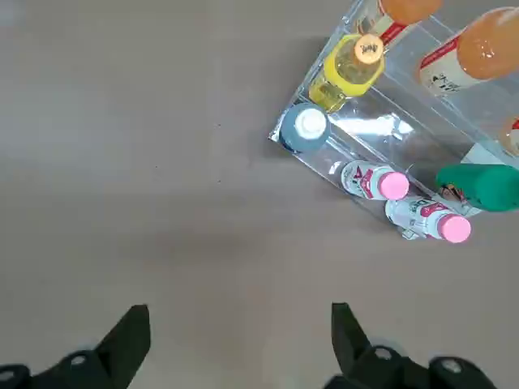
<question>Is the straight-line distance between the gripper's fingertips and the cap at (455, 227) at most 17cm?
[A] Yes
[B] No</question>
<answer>B</answer>
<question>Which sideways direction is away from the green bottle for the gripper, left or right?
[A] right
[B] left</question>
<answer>B</answer>
